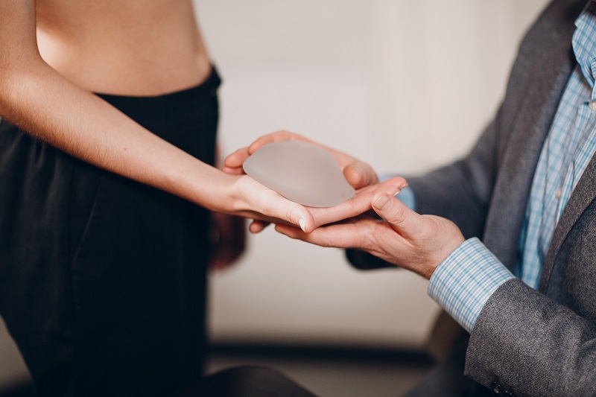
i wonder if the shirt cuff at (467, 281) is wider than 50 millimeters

yes

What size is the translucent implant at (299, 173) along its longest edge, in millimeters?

112

